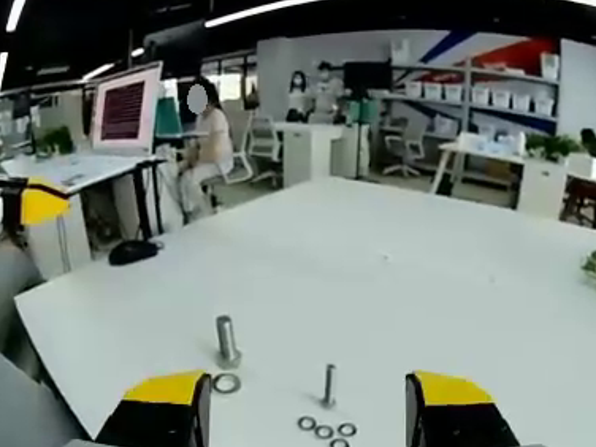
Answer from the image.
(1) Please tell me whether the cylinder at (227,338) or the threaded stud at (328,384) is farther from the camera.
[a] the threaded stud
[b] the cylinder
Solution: [b] the cylinder
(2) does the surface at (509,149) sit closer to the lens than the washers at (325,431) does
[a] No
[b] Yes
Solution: [a] No
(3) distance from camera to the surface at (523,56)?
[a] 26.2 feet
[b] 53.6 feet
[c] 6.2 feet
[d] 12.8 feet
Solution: [d] 12.8 feet
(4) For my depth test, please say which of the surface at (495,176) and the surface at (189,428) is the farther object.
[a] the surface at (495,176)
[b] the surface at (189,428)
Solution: [a] the surface at (495,176)
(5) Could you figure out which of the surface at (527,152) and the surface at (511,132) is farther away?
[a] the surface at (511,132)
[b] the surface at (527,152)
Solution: [a] the surface at (511,132)
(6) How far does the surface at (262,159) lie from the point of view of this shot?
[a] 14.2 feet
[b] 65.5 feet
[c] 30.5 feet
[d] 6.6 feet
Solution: [a] 14.2 feet
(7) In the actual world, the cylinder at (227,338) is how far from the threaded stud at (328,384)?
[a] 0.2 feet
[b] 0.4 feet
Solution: [b] 0.4 feet
